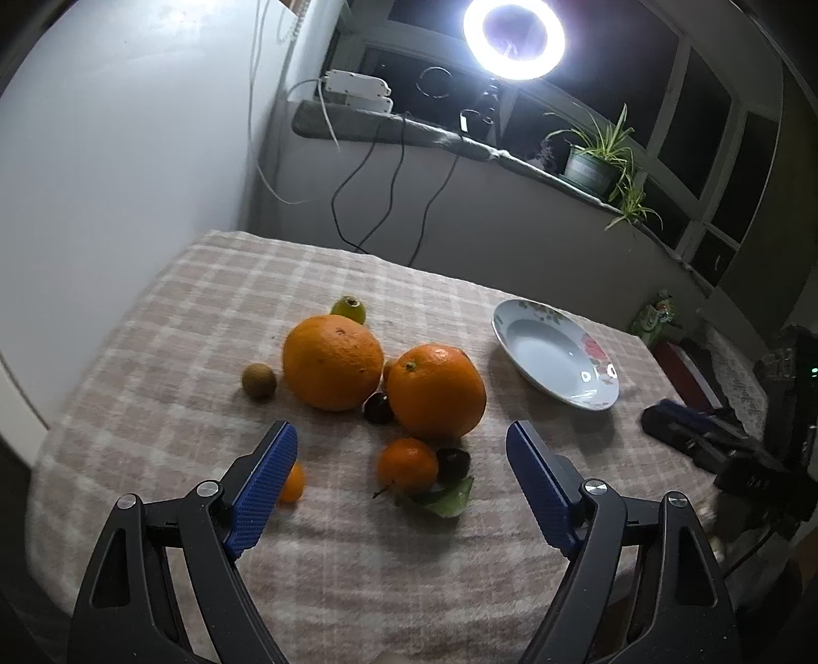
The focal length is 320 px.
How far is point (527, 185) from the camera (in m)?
0.612
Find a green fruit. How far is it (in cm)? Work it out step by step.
Position in the image: (350, 307)
Edges: (335, 303), (365, 313)
Apparent size = √((365 - 335)² + (313 - 303)²) = 32 px
Real size ≈ 3.0 cm
Depth = focal length · real size / apparent size = 320 · 3.0 / 32 = 30.0 cm
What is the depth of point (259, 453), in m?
0.086
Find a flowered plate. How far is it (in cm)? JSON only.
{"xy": [555, 353], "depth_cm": 36.3}
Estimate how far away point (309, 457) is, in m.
0.190
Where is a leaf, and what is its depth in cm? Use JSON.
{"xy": [447, 503], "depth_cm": 17.6}
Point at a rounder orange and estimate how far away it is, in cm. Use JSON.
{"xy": [331, 356], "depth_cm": 20.0}
